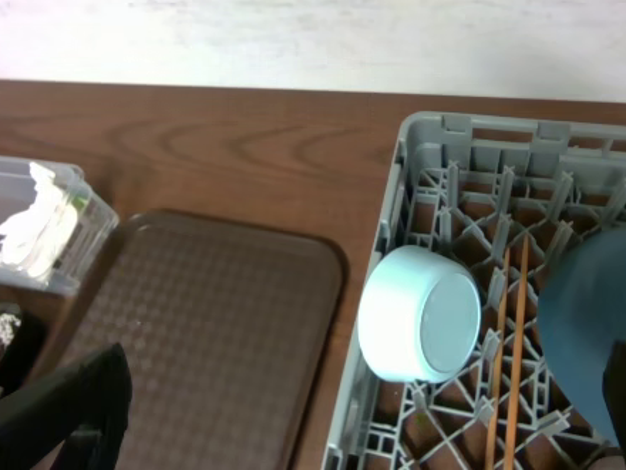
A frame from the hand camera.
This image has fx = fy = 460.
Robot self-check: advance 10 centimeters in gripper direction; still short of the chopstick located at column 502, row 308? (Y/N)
Y
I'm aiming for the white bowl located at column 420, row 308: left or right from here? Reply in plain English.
Aligning the TCP with the white bowl located at column 420, row 308 requires a shift to the right.
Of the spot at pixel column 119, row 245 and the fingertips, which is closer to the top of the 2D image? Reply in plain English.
The spot at pixel column 119, row 245 is nearer the top of the 2D image than the fingertips.
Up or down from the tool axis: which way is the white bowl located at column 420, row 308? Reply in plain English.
To aim directly at the white bowl located at column 420, row 308, the end effector must shift, in its own frame, down.
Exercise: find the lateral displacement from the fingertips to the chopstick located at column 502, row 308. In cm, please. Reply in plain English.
Lining my fingers up with the chopstick located at column 502, row 308 takes a sideways move of 12.7 centimeters right.
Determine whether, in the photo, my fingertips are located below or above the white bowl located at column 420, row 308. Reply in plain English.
In the photo, the fingertips are below the white bowl located at column 420, row 308.
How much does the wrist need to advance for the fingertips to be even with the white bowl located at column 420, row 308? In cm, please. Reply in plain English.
The gripper's remaining advance to be level with the white bowl located at column 420, row 308 is 21.8 centimeters.
